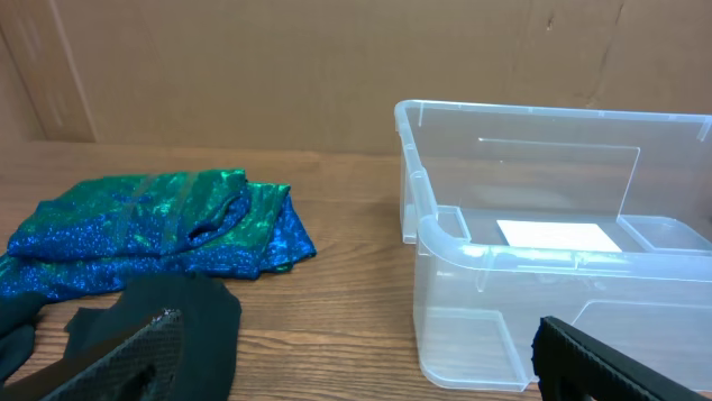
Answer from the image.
Report the depth value at the cardboard wall at column 334, row 66. (Unit: mm)
Answer:
The z-distance from the camera to the cardboard wall at column 334, row 66 is 560 mm.
What's the camera's distance to the surface at column 449, row 191 in mm?
Answer:
In this image, the depth of the surface at column 449, row 191 is roughly 447 mm.
is the surface at column 584, row 365 behind the surface at column 528, row 366 depth-wise
Answer:
Nope.
